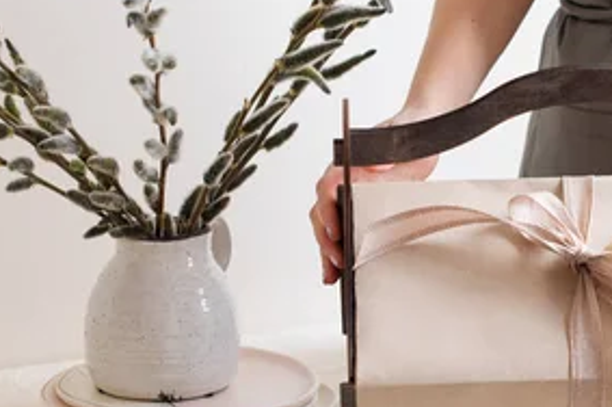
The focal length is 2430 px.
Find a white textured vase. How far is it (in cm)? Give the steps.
Pixel: (163, 319)
Endpoints: (135, 397), (219, 221)
Size in the image = √((219 − 135)² + (397 − 221)²) = 195 px
True size ≈ 16.2 cm
Distance from the camera = focal length × true size / size in the image = 2430 × 16.2 / 195 = 201.9 cm
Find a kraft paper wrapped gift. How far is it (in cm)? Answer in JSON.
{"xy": [517, 358], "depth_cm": 174.9}
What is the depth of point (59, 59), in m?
2.36
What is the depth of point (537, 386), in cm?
174.4
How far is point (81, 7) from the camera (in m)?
2.36
